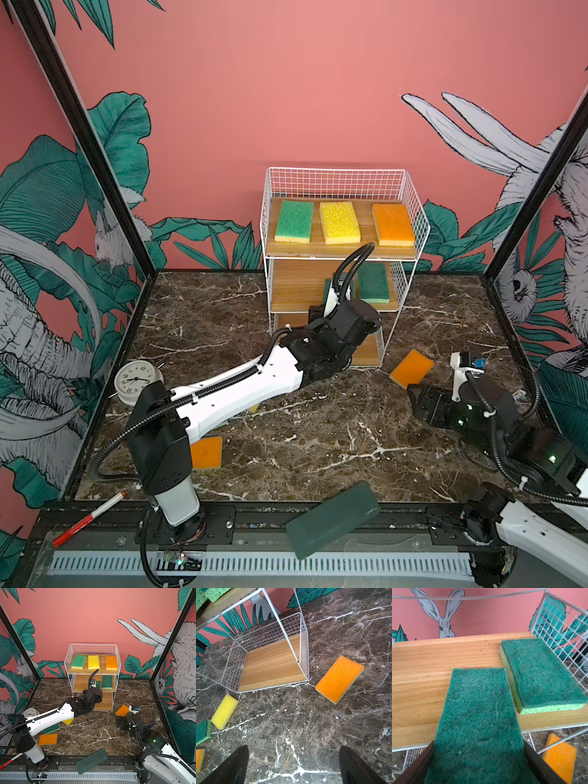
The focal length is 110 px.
What's the camera depth reading for the dark-green-faced sponge near column 542, row 674, in cm? Number only. Answer: 13.5
Tell me whether the dark-green-faced sponge near column 542, row 674 is above or below the gripper axis in the wrist view, and how far. Report lengths in cm. Answer: 3.6 up
how far is the dark-green-faced sponge near column 542, row 674 off the gripper centerline, left or right, in cm? Answer: 8.2 right
